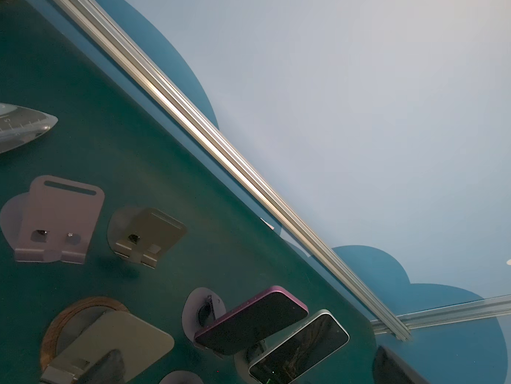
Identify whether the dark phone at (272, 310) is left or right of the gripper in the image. right
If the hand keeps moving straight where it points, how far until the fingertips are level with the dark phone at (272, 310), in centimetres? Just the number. 15.1
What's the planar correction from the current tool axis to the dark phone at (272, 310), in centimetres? right: 2.9; down: 13.1
